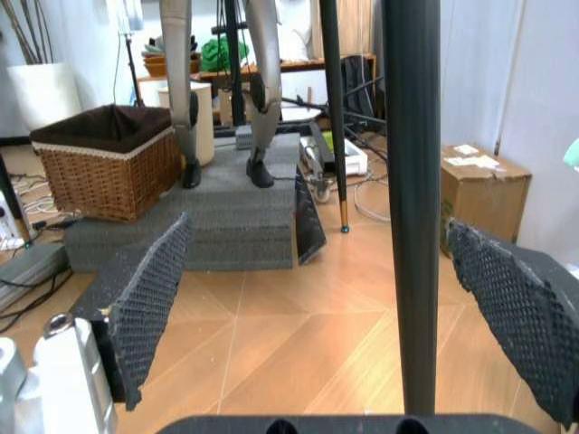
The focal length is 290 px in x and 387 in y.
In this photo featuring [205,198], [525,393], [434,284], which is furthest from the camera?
[205,198]

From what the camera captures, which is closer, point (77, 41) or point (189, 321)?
point (189, 321)

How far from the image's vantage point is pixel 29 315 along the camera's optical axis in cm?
81.2

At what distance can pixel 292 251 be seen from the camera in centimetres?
96.4

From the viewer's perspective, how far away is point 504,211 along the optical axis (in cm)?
84.4

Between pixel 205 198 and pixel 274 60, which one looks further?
pixel 205 198

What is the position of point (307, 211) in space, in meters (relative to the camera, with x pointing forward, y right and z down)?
(1.046, 0.069, -0.012)

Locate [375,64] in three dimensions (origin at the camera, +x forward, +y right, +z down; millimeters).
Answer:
(2144, 648, -831)

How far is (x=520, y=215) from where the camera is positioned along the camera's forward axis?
0.85m

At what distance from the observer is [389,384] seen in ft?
1.92

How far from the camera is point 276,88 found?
0.93 m

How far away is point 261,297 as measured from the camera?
81.8cm

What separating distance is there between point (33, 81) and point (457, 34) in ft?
8.72

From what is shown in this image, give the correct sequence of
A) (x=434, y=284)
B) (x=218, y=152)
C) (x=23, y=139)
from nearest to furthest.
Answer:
(x=434, y=284) → (x=218, y=152) → (x=23, y=139)

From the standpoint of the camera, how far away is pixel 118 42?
2.36 metres

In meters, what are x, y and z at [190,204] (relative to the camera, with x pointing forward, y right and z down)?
(1.046, -0.350, -0.028)

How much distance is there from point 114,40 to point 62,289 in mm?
2045

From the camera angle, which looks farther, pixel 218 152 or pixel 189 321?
pixel 218 152

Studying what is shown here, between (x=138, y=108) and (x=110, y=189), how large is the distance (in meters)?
0.42

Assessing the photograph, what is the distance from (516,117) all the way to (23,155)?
3.10 m

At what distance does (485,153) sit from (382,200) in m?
0.39

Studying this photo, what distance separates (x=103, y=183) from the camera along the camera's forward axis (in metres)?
0.93

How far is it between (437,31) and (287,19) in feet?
7.56
